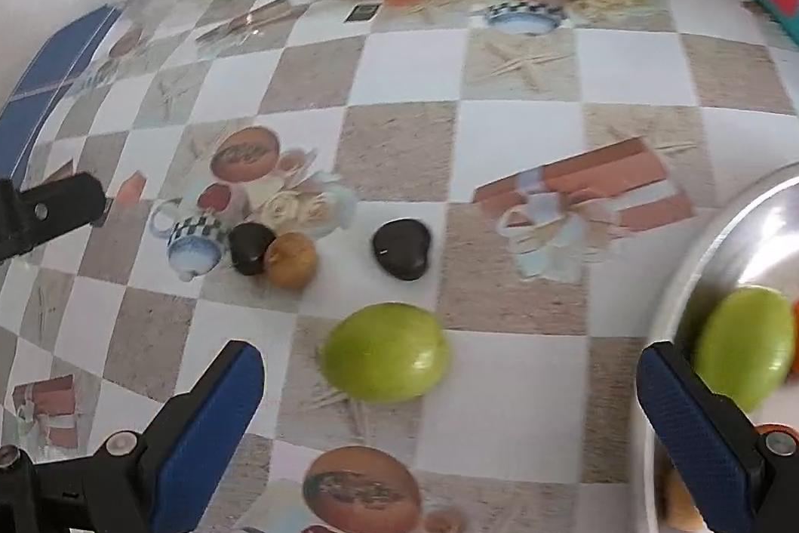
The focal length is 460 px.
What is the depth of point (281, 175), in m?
0.251
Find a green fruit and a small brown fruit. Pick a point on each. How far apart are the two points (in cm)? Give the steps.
Green fruit: pixel (748, 338), depth ≈ 13.6 cm
Small brown fruit: pixel (291, 260), depth ≈ 20.0 cm
Difference across the image ≈ 17.9 cm
Depth difference = 20.0 - 13.6 = 6.4 cm
Straight-line distance = √(difference across the image² + depth difference²) = √(17.9² + 6.4²) = 19.0 cm
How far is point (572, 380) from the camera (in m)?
0.174
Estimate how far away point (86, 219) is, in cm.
13.1
